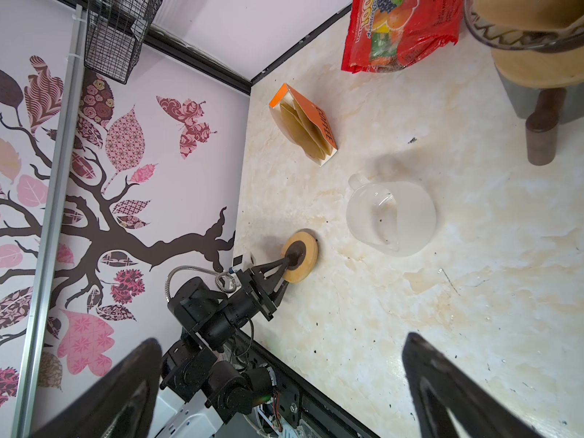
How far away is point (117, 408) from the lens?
0.070m

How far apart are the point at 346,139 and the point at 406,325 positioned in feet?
1.014

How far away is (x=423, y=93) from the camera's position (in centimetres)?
37.2

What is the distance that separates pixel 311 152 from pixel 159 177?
0.464m

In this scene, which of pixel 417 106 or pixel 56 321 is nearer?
pixel 417 106

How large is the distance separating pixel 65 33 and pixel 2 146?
28.0 centimetres

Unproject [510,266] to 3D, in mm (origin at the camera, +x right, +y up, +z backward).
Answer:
(240, -48, -284)

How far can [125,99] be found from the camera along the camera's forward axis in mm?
623

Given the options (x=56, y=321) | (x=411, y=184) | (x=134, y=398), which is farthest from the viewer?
(x=56, y=321)

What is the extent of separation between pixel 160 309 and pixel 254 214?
0.374m

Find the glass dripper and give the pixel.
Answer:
[548, 28]

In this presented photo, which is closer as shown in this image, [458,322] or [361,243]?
[458,322]

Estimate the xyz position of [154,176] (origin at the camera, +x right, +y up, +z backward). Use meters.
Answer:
(-0.392, 0.115, -0.679)

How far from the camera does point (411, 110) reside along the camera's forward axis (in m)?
0.382

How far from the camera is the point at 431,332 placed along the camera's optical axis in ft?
1.106

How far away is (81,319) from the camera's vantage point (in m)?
0.587

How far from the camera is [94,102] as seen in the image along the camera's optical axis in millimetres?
580

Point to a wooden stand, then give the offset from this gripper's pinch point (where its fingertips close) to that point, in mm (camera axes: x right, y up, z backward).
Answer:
[543,121], offset (208, 120, -108)

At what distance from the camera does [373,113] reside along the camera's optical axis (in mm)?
434
